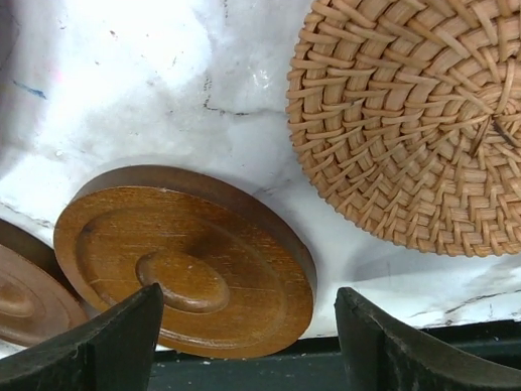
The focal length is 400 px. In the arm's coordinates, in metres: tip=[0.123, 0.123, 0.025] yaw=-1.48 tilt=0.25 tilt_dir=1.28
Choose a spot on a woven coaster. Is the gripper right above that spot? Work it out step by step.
Woven coaster: at (435, 109)
Going straight down, the gripper lands at: (251, 282)
Offset right in the image ~ 0.048 m
Offset up in the image ~ 0.074 m
Image right, in the arm's axes = (cos(yaw), sin(yaw)) = (cos(-1.48), sin(-1.48)) = (0.091, -0.996)
Image up, in the arm's axes = (-sin(yaw), cos(yaw)) = (0.996, 0.091)
Move = offset right * image right + offset up * image up = 0.048 * (0.091, -0.996) + 0.074 * (0.996, 0.091) = (0.078, -0.041) m
Goal = tip + move = (0.123, 0.123) + (0.078, -0.041) = (0.201, 0.082) m
Distance to move = sqrt(0.078**2 + (-0.041)**2) = 0.088 m
Lined up (within 0.02 m)? 0.088 >= 0.02, so no
